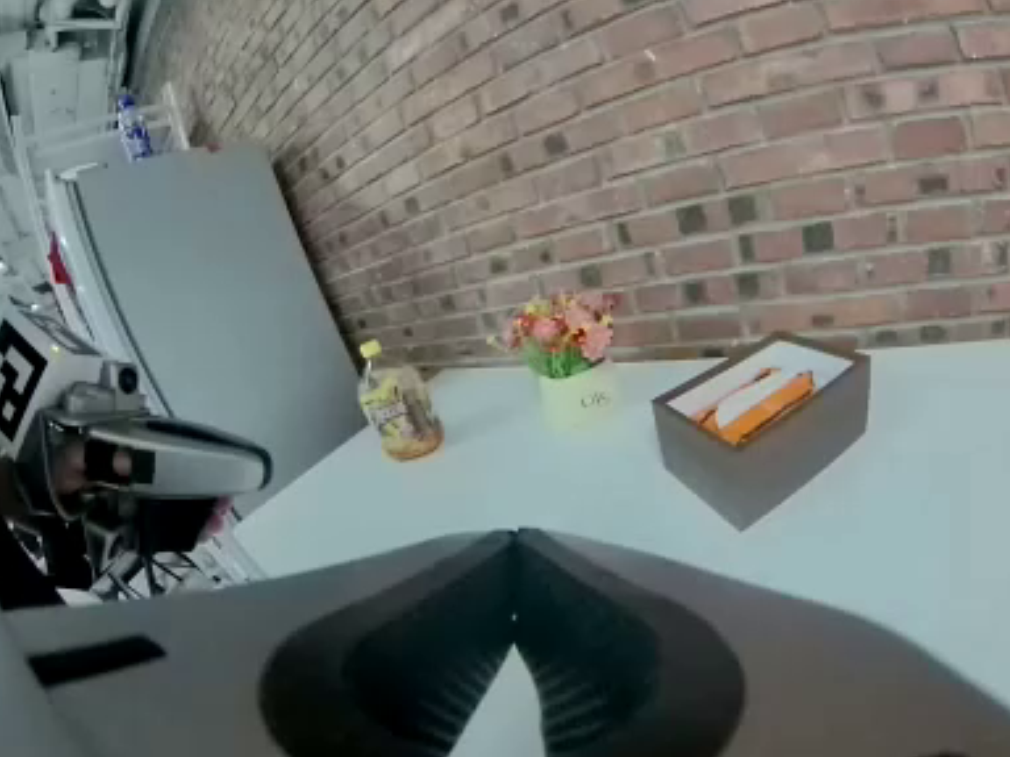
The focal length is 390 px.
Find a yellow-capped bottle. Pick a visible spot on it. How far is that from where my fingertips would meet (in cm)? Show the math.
Where the fingertips would meet: at (501, 525), depth ≈ 10.7 cm
Yellow-capped bottle: at (398, 406), depth ≈ 59.9 cm
Ahead = object depth - fingertip depth = 59.9 - 10.7 = 49.2 cm
Right of the fingertips ≈ -19.2 cm
Down from the fingertips ≈ 5.2 cm
Total distance = √(ahead² + right² + down²) = √(49.2² + (-19.2)² + 5.2²) = 53.1 cm
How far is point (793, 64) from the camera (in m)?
0.409
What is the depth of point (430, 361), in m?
1.043
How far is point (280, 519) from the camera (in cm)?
57.3
